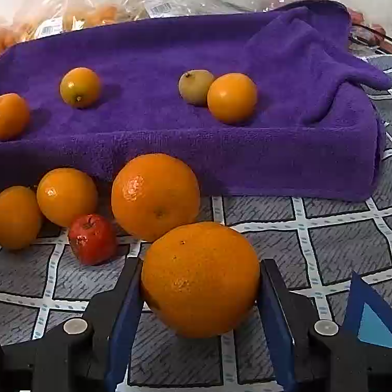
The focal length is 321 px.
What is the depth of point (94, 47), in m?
0.305
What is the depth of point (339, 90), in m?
0.182
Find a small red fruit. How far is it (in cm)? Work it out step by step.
Location: (92, 238)
Edge pixels: (86, 215), (100, 264)
Size in the image = √((100 − 86)² + (264 − 215)²) = 51 px
Actual size ≈ 2.3 cm
Depth = focal length × actual size ÷ size in the image = 321 × 2.3 ÷ 51 = 14.5 cm
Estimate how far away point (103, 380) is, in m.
0.061
